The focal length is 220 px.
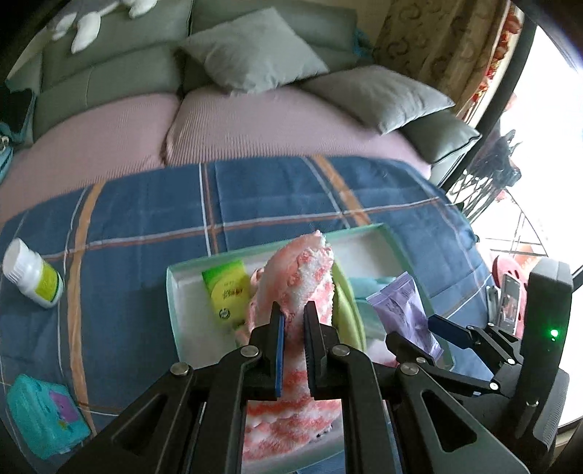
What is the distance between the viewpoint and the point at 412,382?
0.06 m

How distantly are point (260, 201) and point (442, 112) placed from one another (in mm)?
752

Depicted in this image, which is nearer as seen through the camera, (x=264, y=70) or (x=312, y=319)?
(x=312, y=319)

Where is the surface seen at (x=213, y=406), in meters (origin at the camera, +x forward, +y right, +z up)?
(0.049, -0.022, -0.044)

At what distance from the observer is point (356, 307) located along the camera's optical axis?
223mm

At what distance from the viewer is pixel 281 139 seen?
0.44m

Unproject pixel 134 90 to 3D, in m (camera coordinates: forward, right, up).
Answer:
(0.512, -0.575, 0.593)

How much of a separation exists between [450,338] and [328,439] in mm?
158

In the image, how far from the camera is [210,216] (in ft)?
0.93

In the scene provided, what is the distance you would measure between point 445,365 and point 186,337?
318mm

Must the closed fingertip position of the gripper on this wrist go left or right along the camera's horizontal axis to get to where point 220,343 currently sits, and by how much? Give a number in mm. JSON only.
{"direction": "left", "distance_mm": 69}

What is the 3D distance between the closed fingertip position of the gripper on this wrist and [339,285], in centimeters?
11.5

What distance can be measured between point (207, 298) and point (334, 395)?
0.19 metres

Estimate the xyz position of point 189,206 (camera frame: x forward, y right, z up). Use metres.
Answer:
(0.288, -0.141, 0.063)

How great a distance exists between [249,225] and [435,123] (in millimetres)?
713

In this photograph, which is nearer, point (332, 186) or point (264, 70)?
point (332, 186)

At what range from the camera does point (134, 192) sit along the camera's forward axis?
0.28 metres

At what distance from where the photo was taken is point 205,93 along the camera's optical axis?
56.1 centimetres

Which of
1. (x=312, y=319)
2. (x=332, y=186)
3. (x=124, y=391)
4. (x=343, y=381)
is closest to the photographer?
(x=343, y=381)

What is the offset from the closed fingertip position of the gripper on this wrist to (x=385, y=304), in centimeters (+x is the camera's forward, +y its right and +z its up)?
(4.7, 8.3, -1.1)

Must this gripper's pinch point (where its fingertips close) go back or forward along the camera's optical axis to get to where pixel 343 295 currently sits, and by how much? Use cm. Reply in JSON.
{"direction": "forward", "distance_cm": 9.7}

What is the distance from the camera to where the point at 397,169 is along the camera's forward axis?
0.44 m

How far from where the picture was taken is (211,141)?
40.4 cm

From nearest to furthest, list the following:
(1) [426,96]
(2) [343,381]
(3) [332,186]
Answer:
1. (2) [343,381]
2. (3) [332,186]
3. (1) [426,96]

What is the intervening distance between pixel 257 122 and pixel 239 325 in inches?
17.80

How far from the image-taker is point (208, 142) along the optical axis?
1.314 feet
